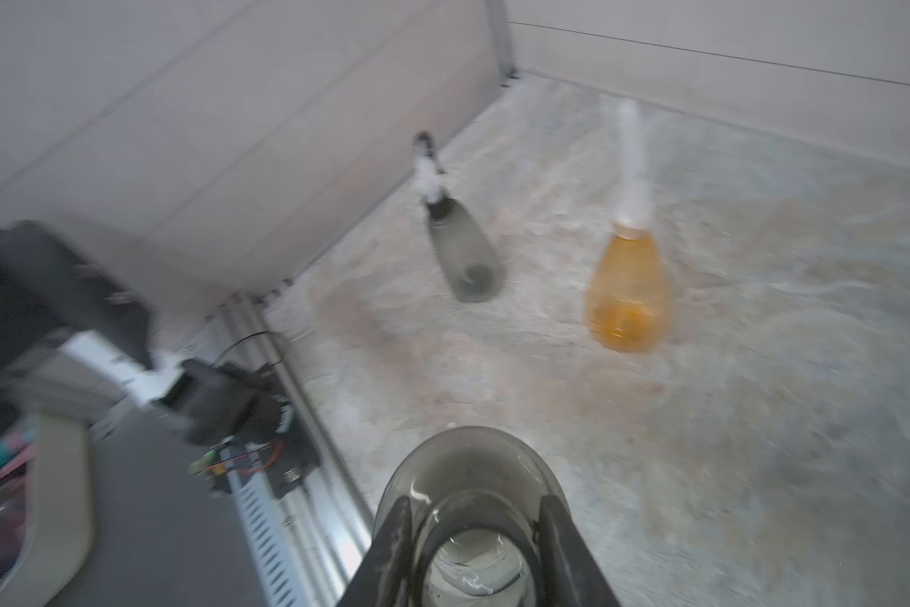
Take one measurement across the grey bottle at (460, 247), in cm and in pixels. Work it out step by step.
Real size ≈ 19.7 cm
Edge pixels: (414, 162), (489, 299)
Apparent size = √((489 − 414)² + (299 − 162)²) = 156 px
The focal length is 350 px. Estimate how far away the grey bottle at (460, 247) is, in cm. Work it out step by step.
Distance = focal length × real size / apparent size = 350 × 19.7 / 156 = 44.2 cm
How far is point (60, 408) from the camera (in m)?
0.579
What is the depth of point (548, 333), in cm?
45.9
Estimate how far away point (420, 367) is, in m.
0.494
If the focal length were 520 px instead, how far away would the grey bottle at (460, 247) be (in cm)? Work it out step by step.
Distance = focal length × real size / apparent size = 520 × 19.7 / 156 = 65.7 cm
